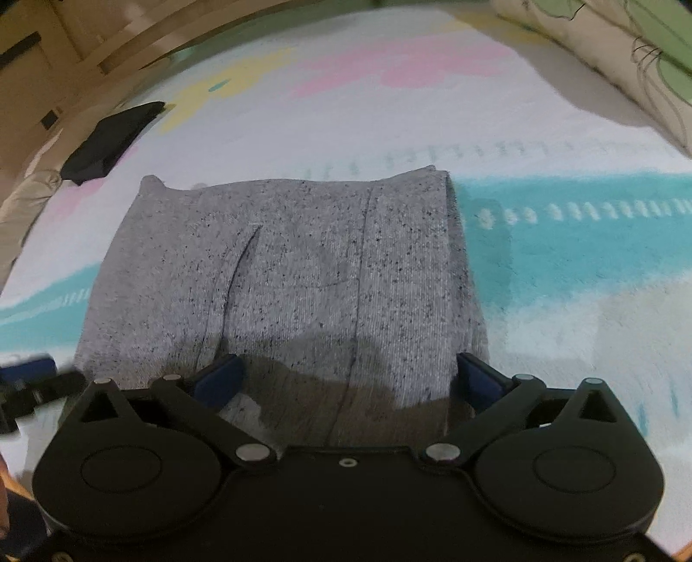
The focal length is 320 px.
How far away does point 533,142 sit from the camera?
0.218 metres

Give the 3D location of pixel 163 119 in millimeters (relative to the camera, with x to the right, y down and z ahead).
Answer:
(-366, -336, 481)

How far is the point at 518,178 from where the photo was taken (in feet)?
0.659

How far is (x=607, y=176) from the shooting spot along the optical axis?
18.4 centimetres

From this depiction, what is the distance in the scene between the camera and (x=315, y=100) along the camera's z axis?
0.332m

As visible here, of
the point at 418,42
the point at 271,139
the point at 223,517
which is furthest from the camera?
the point at 418,42

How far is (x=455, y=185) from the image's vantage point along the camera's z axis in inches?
8.29

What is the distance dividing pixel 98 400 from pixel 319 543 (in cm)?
7.4

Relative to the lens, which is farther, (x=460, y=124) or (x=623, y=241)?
(x=460, y=124)

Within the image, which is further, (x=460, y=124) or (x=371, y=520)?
(x=460, y=124)

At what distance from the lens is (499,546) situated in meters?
0.033

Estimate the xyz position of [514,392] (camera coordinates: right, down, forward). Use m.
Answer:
(0.046, 0.028, 0.080)

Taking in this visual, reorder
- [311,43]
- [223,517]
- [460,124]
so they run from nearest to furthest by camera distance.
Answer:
[223,517], [460,124], [311,43]

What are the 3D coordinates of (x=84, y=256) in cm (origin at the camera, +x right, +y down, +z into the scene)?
(-34.4, -4.6, 30.7)

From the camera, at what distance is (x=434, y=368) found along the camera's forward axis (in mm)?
118

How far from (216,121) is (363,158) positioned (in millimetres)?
270

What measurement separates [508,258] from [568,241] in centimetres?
4.6

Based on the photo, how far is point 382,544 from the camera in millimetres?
36

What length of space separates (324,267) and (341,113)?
22.6 centimetres

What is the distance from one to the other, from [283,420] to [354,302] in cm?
6.0

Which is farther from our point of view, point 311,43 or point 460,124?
point 311,43

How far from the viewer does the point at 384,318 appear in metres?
0.132

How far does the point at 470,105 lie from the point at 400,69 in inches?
5.27
